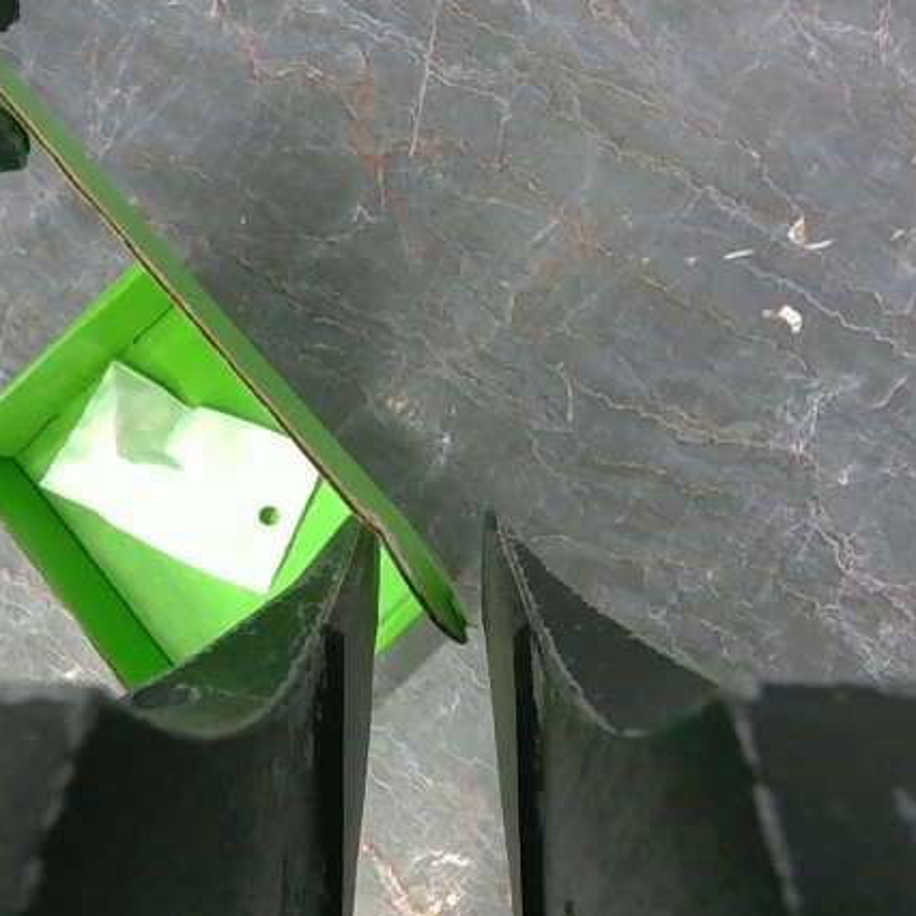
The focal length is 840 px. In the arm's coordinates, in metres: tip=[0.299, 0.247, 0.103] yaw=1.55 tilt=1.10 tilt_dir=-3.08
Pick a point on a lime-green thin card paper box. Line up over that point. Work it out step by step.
Lime-green thin card paper box: pixel (149, 611)
Where the gripper would land: (478, 561)
Offset right in the picture ≈ -0.097 m
Offset up in the picture ≈ -0.014 m
Picture right, in the arm's axes = (cos(yaw), sin(yaw)) = (cos(1.55), sin(1.55)) = (0.021, 1.000)
Picture up, in the arm's axes = (-sin(yaw), cos(yaw)) = (-1.000, 0.021)
Move = offset right * picture right + offset up * picture up = -0.097 * (0.021, 1.000) + (-0.014) * (-1.000, 0.021) = (0.012, -0.097) m
Goal = tip + move = (0.299, 0.247) + (0.012, -0.097) = (0.311, 0.150) m
Distance to move = sqrt(0.012^2 + (-0.097)^2) = 0.098 m
Lined up to begin with (within 0.02 m)? 0.098 >= 0.02, so no
